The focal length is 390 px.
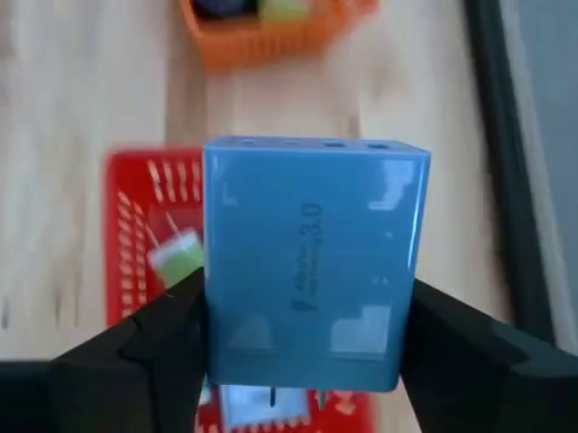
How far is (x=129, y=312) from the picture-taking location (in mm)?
174

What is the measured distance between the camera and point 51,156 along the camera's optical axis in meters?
0.22

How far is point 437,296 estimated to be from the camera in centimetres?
8.8

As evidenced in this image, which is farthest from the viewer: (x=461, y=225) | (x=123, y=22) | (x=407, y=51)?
(x=407, y=51)

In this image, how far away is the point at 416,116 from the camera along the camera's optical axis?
291mm

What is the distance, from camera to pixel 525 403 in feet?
0.19

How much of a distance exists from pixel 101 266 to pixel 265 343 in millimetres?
168

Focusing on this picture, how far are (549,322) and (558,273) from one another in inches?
1.48

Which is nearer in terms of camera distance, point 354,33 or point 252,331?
point 252,331

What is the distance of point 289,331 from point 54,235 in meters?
0.19

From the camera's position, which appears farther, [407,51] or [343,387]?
[407,51]

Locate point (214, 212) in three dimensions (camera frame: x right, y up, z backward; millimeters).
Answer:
(-15, 1, -78)

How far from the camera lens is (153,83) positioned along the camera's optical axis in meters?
0.25

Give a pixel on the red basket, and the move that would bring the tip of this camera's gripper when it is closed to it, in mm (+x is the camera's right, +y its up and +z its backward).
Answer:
[147, 260], offset (-76, -4, -89)

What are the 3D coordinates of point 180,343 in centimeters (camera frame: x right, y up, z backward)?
(-2.1, -2.4, -7.3)

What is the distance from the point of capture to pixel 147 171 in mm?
189

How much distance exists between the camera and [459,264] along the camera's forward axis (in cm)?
27.4

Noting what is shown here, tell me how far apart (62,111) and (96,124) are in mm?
22
